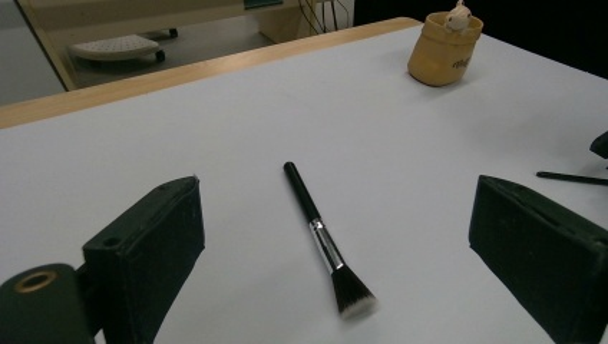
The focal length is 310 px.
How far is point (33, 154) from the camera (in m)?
0.306
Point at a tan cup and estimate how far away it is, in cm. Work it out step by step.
Pixel: (443, 50)
Endpoints: (420, 38), (469, 58)
Size in the image = √((469 - 420)² + (58 - 38)²) = 53 px
Actual size ≈ 7.1 cm
Depth = focal length × actual size / size in the image = 310 × 7.1 / 53 = 41.5 cm
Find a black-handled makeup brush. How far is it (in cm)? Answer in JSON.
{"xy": [326, 244], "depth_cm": 23.5}
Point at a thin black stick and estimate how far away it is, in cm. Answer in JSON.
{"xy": [574, 178], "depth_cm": 30.6}
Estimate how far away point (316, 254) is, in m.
0.238
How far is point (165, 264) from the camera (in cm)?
7.4
